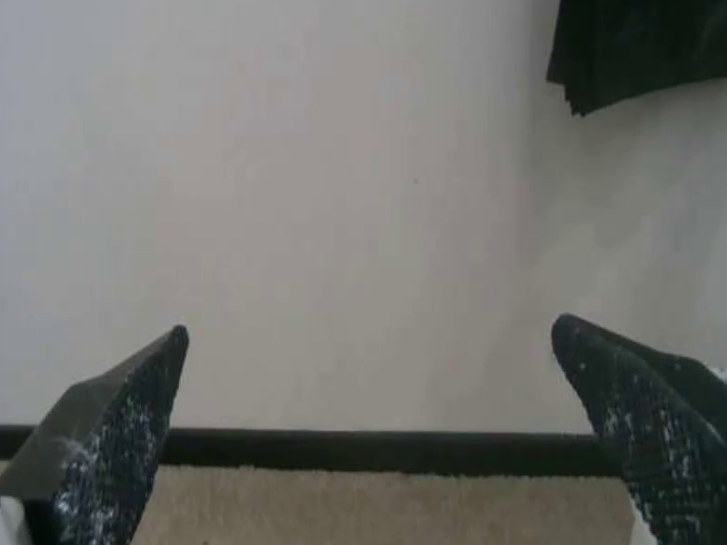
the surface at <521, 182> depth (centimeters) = 52.9
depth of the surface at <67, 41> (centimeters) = 48.2
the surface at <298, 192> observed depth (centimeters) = 53.8
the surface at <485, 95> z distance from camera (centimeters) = 49.6
